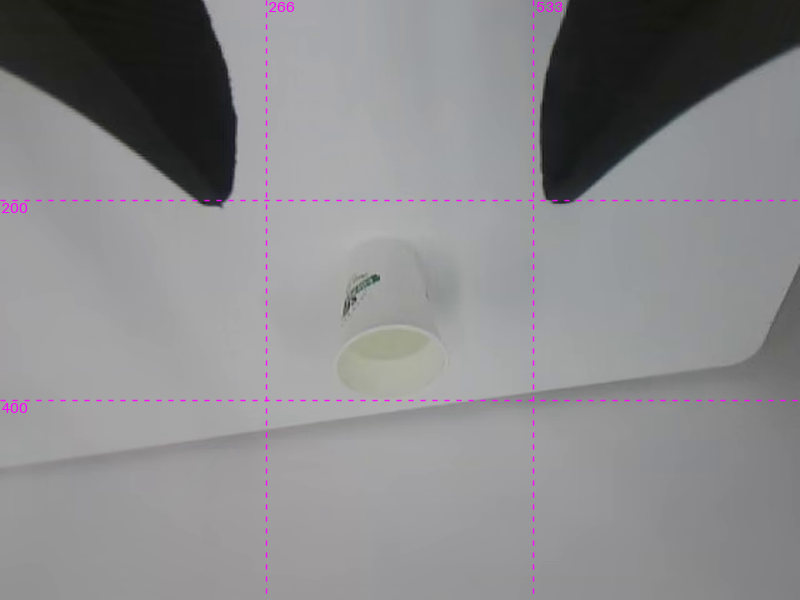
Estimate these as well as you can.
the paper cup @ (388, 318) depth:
42 cm.
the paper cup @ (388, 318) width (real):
7 cm.
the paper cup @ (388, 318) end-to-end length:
13 cm.
